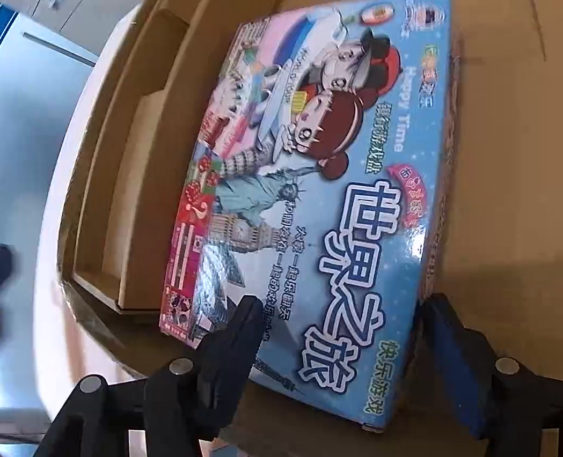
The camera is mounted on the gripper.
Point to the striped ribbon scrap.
This image doesn't seem to have a striped ribbon scrap in it.

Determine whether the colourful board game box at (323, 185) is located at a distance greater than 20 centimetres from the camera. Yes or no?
no

